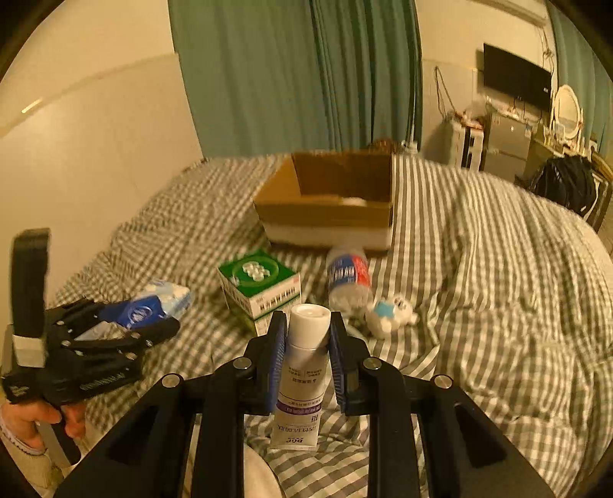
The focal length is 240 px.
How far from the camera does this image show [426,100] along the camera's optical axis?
1.54 metres

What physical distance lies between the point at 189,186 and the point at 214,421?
754 mm

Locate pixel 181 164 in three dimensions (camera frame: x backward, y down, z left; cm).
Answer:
(-73.2, -33.9, 45.9)

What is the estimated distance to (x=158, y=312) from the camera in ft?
0.56

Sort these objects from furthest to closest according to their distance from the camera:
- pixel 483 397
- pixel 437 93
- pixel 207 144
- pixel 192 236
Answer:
pixel 437 93 > pixel 207 144 > pixel 192 236 > pixel 483 397

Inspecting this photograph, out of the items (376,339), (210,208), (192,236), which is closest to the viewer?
(376,339)

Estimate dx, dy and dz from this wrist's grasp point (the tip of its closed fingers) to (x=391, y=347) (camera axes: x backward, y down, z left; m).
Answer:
(-0.129, 0.072, -0.102)

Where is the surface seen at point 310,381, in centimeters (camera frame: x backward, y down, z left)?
(-10.7, 6.2, -0.2)

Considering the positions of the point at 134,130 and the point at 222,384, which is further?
the point at 134,130

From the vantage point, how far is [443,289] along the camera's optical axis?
0.993 ft

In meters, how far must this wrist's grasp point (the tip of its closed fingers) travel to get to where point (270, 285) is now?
0.15

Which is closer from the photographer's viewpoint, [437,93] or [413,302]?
[413,302]

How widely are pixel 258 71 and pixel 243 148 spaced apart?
1.661 feet

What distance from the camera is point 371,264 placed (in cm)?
37.7

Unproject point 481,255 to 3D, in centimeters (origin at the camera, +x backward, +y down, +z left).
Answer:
(-31.4, -0.2, -29.0)

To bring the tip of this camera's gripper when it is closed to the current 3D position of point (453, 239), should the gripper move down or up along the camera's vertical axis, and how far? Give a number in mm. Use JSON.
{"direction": "up", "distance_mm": 66}

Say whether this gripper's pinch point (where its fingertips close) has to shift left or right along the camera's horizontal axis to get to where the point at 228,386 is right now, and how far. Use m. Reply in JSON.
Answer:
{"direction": "left", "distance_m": 0.027}

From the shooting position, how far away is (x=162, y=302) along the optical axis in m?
0.18

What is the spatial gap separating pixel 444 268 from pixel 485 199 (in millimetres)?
250

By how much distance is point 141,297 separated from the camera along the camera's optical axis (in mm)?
184

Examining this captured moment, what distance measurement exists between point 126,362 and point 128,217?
661 millimetres

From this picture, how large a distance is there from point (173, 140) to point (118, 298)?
581 mm

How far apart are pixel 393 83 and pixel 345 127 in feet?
2.24

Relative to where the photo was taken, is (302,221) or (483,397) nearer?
(483,397)

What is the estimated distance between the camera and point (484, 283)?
281 mm

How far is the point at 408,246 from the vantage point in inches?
15.05

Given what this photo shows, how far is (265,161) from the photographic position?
72.6 cm
